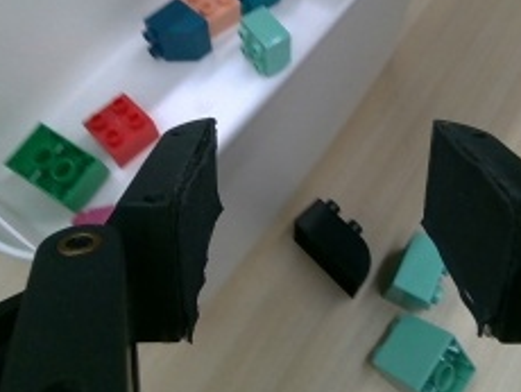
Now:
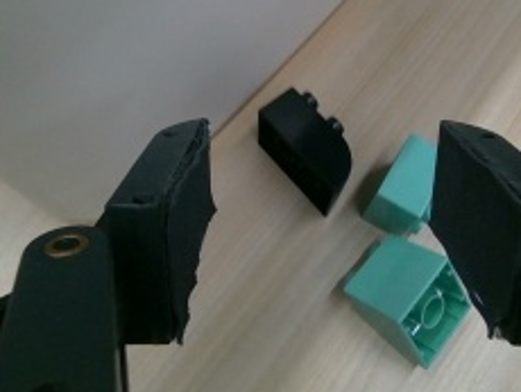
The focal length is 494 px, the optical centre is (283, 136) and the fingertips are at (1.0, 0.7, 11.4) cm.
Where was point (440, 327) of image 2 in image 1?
[452, 388]
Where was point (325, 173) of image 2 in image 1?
[349, 268]
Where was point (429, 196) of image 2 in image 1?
[434, 282]
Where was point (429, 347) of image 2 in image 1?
out of view
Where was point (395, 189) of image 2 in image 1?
[408, 281]
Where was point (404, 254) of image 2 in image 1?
[419, 329]
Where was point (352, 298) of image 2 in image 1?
[380, 368]
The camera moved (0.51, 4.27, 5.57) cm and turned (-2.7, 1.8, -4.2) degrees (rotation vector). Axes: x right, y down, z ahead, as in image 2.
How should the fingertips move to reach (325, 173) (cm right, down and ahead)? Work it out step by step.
Match in image 1: (349, 268)
Lens distortion: small
With the camera's turn undone = (349, 268) rotated by (2.7, -1.8, 4.2) degrees = (324, 247)
Shift in y = 247 − 173 = 74 px
Pixels from centre = 247 − 136 = 111 px
Depth = (focal length × move down − pixels from centre × move ahead) / shift = (494 × 4.27 − 111 × 5.57) / 74 = (2109.38 − 618.27) / 74 = 1491.11 / 74 = 20.2 cm
Right of the camera = (x − centre x) × depth / focal length = (325 − 283) × 20.2 / 494 = 1.7 cm
Down from the camera = (y − centre y) × depth / focal length = (173 − 136) × 20.2 / 494 = 1.5 cm
From the fingertips = (right, down, depth) − fingertips = (1.7, 1.5, 20.2) − (1.0, 0.7, 11.4) = (0.7, 0.8, 8.8) cm
Between the fingers? no
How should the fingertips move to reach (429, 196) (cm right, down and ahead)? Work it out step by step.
Match in image 1: (434, 282)
Lens distortion: small
With the camera's turn undone = (434, 282) rotated by (2.7, -1.8, 4.2) degrees = (405, 266)
Shift in y = 266 − 196 = 70 px
Pixels from centre = 266 − 136 = 130 px
Depth = (focal length × move down − pixels from centre × move ahead) / shift = (494 × 4.27 − 130 × 5.57) / 70 = (2109.38 − 724.1) / 70 = 1385.28 / 70 = 19.8 cm
Right of the camera = (x − centre x) × depth / focal length = (429 − 283) × 19.8 / 494 = 5.9 cm
Down from the camera = (y − centre y) × depth / focal length = (196 − 136) × 19.8 / 494 = 2.4 cm
From the fingertips = (right, down, depth) − fingertips = (5.9, 2.4, 19.8) − (1.0, 0.7, 11.4) = (4.9, 1.7, 8.4) cm
Between the fingers? no
